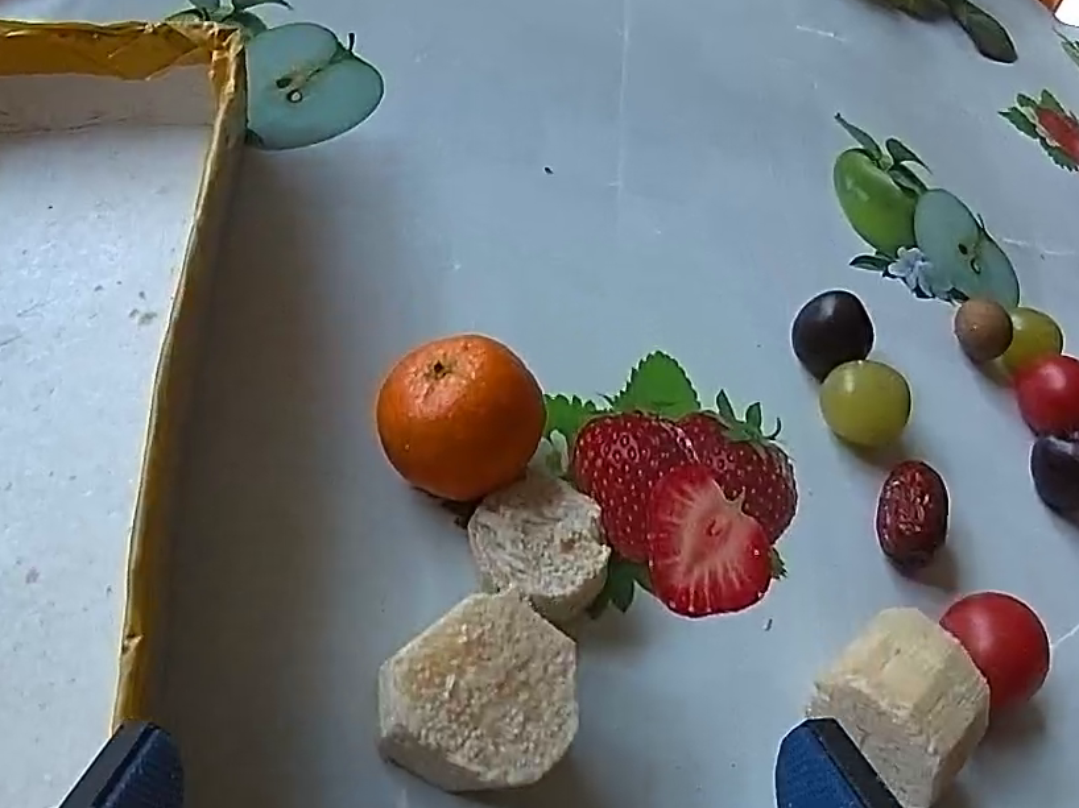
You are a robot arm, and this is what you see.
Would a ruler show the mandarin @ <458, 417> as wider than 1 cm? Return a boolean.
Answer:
True
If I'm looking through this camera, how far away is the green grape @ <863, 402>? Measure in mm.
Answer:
199 mm
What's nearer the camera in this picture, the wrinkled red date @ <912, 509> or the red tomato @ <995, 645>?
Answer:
The red tomato
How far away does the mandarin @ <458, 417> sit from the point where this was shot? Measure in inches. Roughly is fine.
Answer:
6 in
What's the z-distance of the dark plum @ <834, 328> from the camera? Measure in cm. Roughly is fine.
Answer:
21 cm
